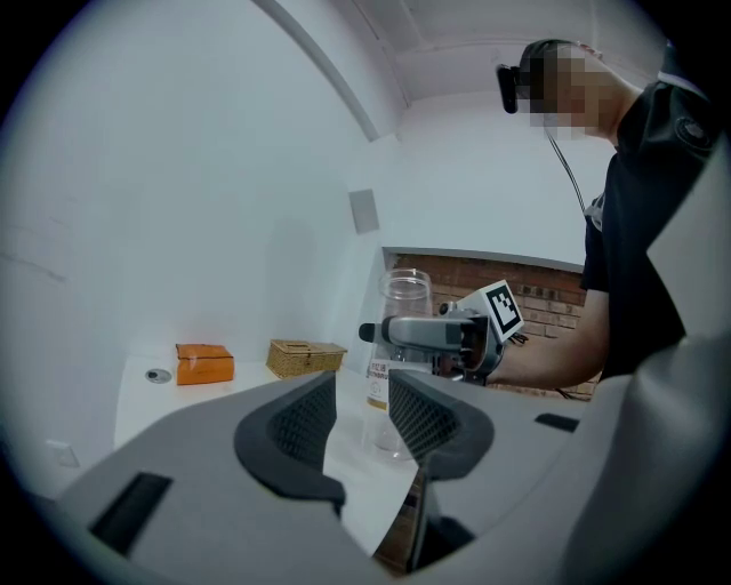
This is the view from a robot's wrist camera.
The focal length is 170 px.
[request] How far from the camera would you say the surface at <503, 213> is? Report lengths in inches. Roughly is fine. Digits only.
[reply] 25
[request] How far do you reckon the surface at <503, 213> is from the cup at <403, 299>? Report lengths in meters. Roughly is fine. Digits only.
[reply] 0.85
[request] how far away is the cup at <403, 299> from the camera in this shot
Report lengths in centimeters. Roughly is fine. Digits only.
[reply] 17
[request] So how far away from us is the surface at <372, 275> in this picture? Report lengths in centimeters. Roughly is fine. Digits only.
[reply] 87
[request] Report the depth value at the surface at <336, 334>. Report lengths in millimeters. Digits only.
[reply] 852
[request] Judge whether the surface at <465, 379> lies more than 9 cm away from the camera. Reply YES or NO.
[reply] YES.
